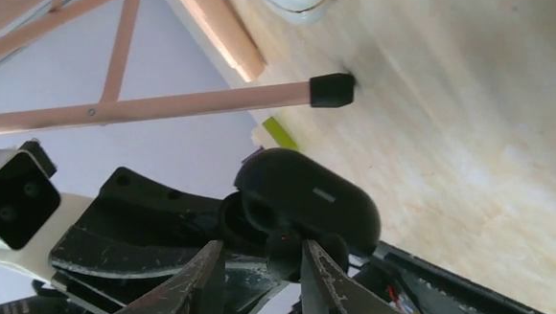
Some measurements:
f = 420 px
Please determine how far apart the spot at pixel (171,116) and the spot at pixel (30,203) are.
(A) 0.06 meters
(B) 0.09 meters
-> B
Let me know whether the spot at pixel (243,268) is farther from the camera than 0.1 meters.
(A) No
(B) Yes
-> B
What depth would a depth sensor at the camera report for the spot at pixel (416,223)?
(A) 0.12 meters
(B) 0.19 meters
(C) 0.32 meters
(D) 0.53 meters
-> C
what depth is the spot at pixel (30,203) at
(A) 0.06 meters
(B) 0.11 meters
(C) 0.03 meters
(D) 0.22 meters
-> D
Please verify whether the lens is less than 0.078 meters from the spot at pixel (280,249).
(A) Yes
(B) No
-> B
Compared with the spot at pixel (171,116), is the spot at pixel (411,80) closer to the camera?
(A) Yes
(B) No
-> A
I need to know: is the spot at pixel (71,212) over 0.4 meters from the camera?
(A) Yes
(B) No
-> B
